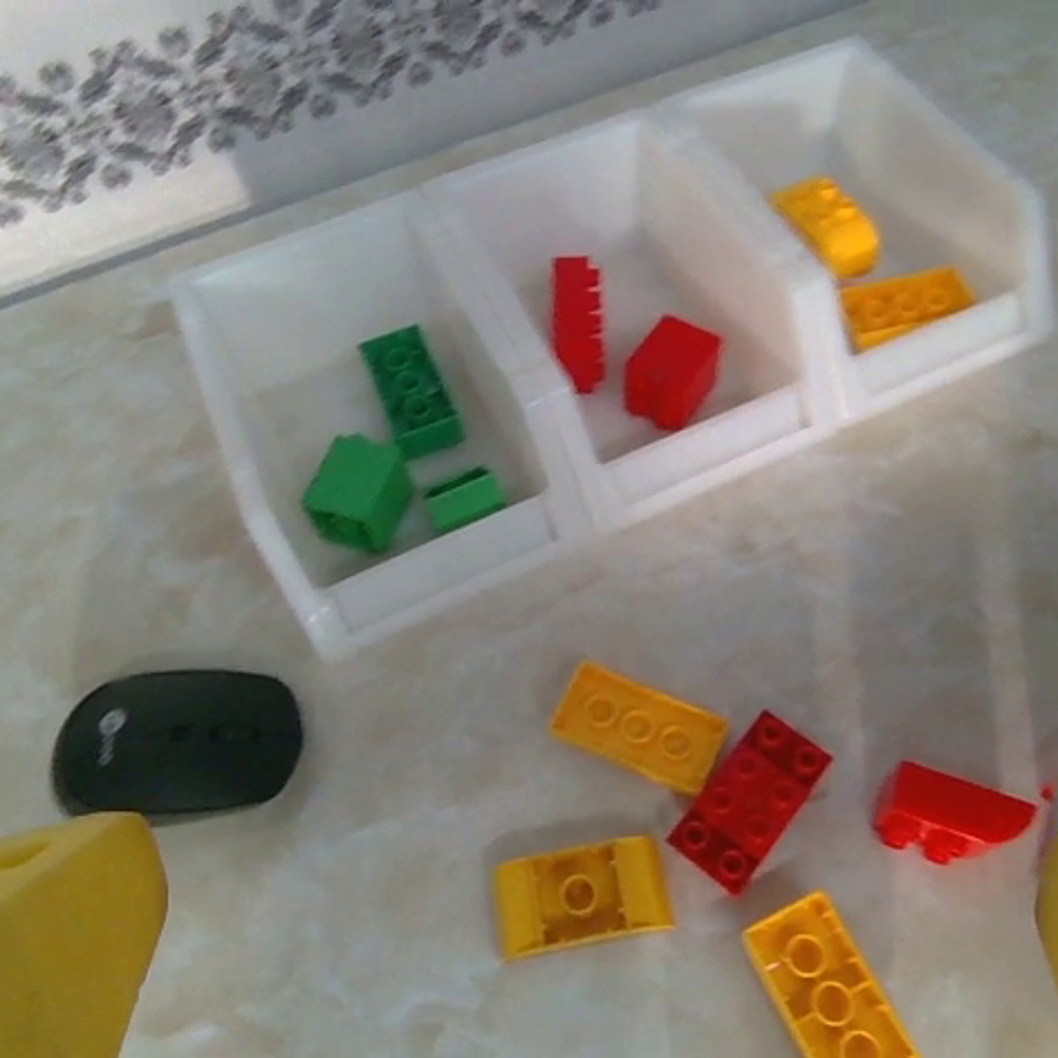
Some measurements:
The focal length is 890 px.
### Let me know the length of the tray.
[A] 27.6 in [B] 53.7 in [C] 14.2 in [D] 104.4 in
[C]

